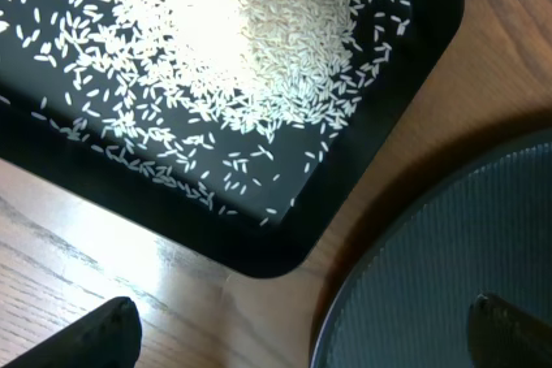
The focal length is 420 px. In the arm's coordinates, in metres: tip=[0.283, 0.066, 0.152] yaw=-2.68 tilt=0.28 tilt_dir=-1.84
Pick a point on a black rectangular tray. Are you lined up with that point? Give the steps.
Black rectangular tray: pixel (259, 250)
Where the gripper would land: (251, 159)
Gap right in the picture ~ 0.002 m
Gap up in the picture ~ -0.051 m
Picture right, in the arm's axes = (cos(yaw), sin(yaw)) = (cos(-2.68), sin(-2.68)) = (-0.895, -0.445)
Picture up, in the arm's axes = (-sin(yaw), cos(yaw)) = (0.445, -0.895)
Move = gap right * picture right + gap up * picture up = 0.002 * (-0.895, -0.445) + (-0.051) * (0.445, -0.895) = (-0.024, 0.045) m
Goal = tip + move = (0.283, 0.066) + (-0.024, 0.045) = (0.259, 0.111) m
Distance to move = sqrt((-0.024)**2 + 0.045**2) = 0.051 m
Lined up (within 0.02 m)? 0.051 >= 0.02, so no
